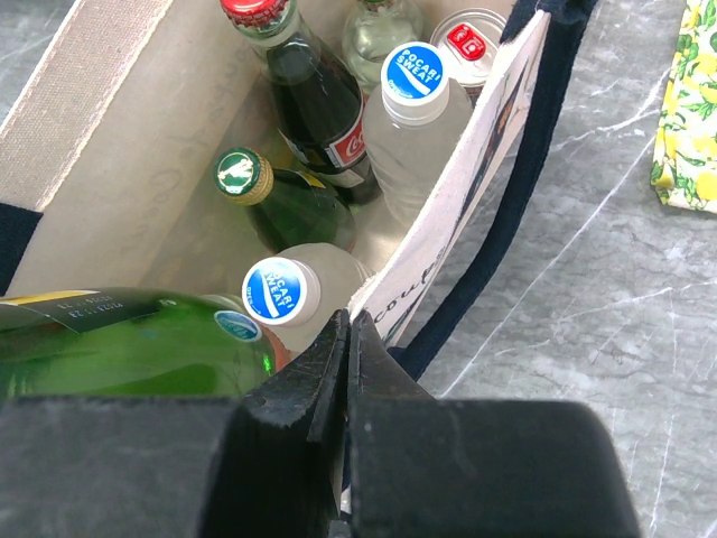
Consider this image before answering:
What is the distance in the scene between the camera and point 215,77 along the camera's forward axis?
0.730 ft

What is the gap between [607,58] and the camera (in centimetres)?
38.4

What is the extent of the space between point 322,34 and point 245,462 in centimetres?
29.2

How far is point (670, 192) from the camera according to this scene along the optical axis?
1.137 ft

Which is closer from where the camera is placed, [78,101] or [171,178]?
[78,101]

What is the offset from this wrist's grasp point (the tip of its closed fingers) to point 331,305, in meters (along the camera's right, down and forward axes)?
(-0.012, 0.000, 0.059)

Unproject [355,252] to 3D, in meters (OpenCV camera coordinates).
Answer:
(-0.010, -0.012, 0.393)

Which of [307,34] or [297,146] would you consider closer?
[307,34]

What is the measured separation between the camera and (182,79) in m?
0.204

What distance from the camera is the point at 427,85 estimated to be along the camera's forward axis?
0.189 m

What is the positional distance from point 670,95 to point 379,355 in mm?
404

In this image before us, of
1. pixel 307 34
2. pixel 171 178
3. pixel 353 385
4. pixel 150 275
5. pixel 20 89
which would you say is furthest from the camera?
pixel 20 89

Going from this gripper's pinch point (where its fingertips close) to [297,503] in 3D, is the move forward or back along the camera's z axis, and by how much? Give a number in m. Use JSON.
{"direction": "back", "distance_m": 0.090}

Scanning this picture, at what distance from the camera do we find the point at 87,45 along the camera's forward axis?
0.169 meters

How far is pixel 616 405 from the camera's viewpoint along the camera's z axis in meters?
0.354

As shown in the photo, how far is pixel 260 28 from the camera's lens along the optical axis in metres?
0.173

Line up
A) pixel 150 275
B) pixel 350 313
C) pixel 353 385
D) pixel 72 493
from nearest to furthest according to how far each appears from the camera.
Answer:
pixel 72 493 < pixel 353 385 < pixel 350 313 < pixel 150 275

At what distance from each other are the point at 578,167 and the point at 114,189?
35.1 cm

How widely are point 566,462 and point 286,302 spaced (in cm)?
16.4

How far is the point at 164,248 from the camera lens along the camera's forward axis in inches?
10.19

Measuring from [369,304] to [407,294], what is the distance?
0.025 metres

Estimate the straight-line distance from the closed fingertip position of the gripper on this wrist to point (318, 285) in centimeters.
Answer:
5.2

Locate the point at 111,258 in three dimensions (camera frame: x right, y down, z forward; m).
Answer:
(-0.132, -0.004, 0.225)

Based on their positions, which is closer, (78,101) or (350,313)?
(350,313)

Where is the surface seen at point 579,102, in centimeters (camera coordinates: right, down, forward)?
(18.7, -14.4, 38.3)

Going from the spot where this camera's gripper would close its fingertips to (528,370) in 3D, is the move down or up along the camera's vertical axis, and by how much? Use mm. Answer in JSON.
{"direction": "down", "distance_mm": 68}

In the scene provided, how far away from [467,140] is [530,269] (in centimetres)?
27.8
